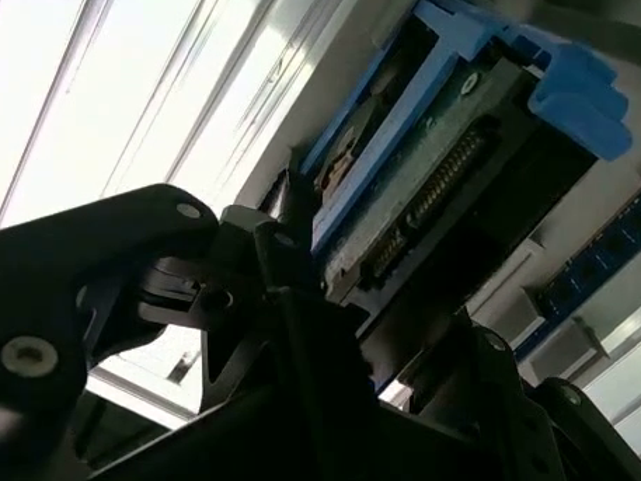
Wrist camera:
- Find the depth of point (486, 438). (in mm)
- 88 mm
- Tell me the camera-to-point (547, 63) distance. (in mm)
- 99 mm
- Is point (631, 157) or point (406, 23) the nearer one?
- point (406, 23)
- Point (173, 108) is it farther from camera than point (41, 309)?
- yes
